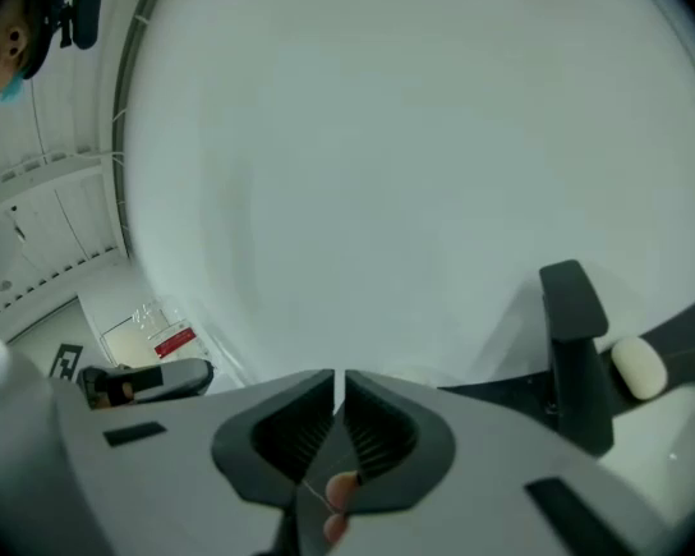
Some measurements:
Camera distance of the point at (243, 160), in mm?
283mm.
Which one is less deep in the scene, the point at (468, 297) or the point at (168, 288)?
The point at (468, 297).
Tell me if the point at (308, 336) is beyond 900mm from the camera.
No.
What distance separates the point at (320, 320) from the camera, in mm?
357mm.
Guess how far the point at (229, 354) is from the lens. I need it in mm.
791mm.
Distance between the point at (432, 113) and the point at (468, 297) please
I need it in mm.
208mm.
